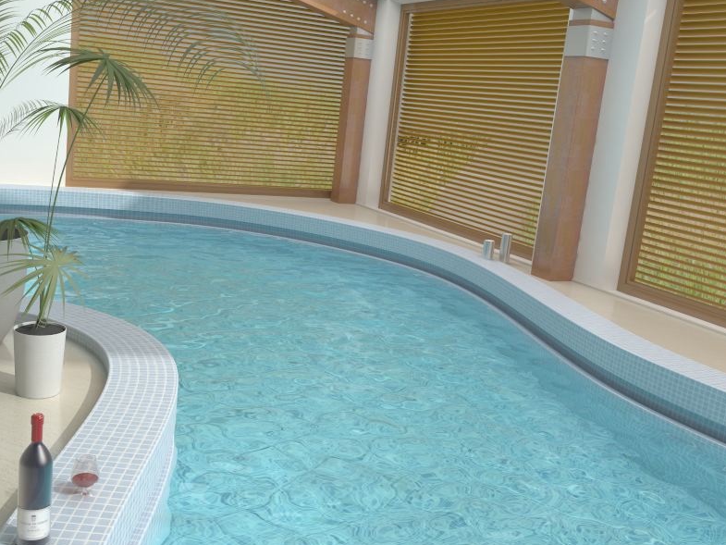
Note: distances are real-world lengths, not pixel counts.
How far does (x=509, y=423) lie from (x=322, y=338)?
71.9 inches

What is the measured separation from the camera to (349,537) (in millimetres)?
3524

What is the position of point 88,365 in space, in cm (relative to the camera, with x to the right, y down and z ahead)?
(-151, 51, 446)

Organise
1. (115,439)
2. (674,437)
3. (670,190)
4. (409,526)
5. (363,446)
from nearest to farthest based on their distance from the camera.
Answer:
(115,439), (409,526), (363,446), (674,437), (670,190)

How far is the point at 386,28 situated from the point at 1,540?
10.4 meters

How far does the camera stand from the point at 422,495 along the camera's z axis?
13.1 ft

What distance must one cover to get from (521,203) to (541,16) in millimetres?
7492

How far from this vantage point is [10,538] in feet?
8.54

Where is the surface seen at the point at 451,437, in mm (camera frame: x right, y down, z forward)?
(506, 942, 4736)

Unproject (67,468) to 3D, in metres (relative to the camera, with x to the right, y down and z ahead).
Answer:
(-1.13, 0.75, 3.11)

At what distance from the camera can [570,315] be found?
655 cm

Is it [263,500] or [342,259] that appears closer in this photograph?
[263,500]

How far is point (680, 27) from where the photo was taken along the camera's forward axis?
7.87 m

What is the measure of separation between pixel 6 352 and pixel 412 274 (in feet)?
17.5

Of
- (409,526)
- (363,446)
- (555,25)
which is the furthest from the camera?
(555,25)

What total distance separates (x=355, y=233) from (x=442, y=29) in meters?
3.41

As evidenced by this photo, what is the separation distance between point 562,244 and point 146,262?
420cm

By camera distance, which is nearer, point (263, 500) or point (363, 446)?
point (263, 500)

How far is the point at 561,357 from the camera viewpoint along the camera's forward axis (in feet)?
21.5

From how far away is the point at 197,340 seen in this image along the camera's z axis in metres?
5.94

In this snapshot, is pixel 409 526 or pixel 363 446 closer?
pixel 409 526

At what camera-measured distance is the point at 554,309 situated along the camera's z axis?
6716mm

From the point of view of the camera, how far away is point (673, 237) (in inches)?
311
